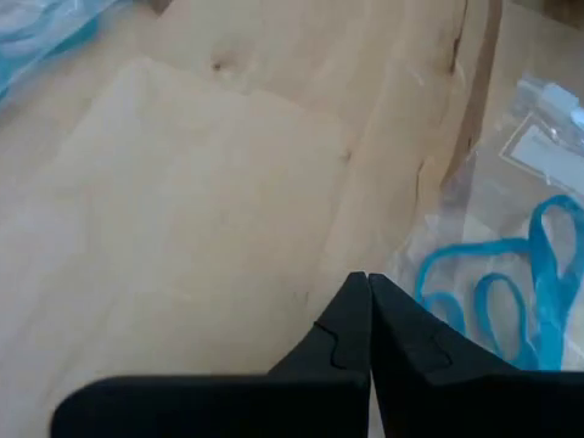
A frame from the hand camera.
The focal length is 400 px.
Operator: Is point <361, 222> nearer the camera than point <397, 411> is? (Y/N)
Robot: N.
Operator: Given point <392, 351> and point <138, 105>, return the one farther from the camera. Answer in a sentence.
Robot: Given point <392, 351> and point <138, 105>, the farther one from the lens is point <138, 105>.
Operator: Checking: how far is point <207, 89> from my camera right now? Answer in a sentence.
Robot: Seen from the camera, point <207, 89> lies at a depth of 144 millimetres.
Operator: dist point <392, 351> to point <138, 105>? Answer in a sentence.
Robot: The distance of point <392, 351> from point <138, 105> is about 115 millimetres.
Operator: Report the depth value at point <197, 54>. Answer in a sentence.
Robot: The camera sees point <197, 54> at a depth of 150 millimetres.
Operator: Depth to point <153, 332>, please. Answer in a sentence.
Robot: From where the picture was taken, point <153, 332> is about 110 millimetres away.
